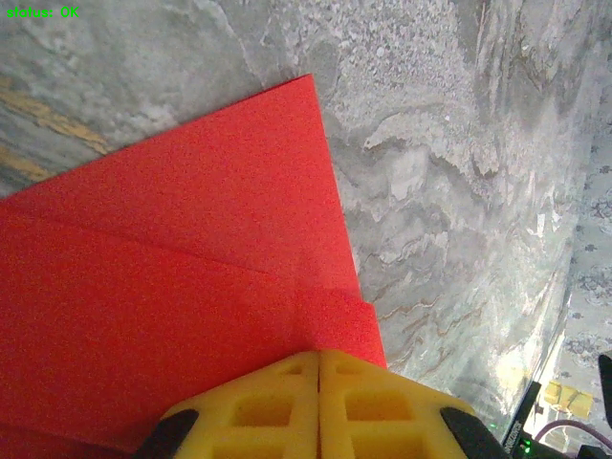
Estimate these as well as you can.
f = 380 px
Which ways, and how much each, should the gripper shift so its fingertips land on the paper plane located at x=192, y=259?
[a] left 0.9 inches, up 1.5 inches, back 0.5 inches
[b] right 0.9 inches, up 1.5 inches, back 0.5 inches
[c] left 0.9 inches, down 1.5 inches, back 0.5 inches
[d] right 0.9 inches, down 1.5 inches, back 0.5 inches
a
